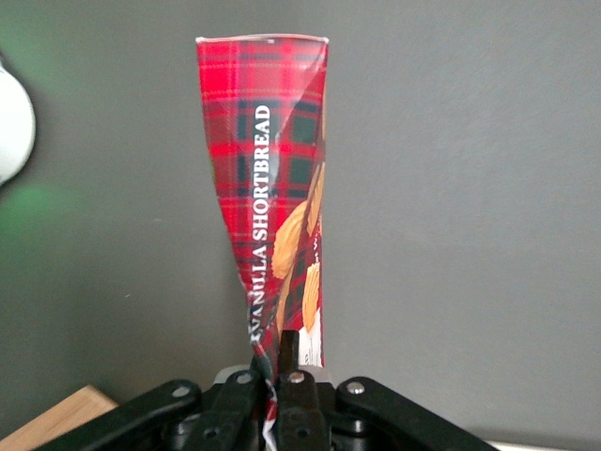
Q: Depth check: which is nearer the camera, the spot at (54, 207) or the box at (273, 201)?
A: I'd say the box at (273, 201).
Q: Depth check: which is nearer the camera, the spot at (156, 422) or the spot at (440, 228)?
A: I'd say the spot at (156, 422).
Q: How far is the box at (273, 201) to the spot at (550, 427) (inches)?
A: The distance is about 15.9 inches.
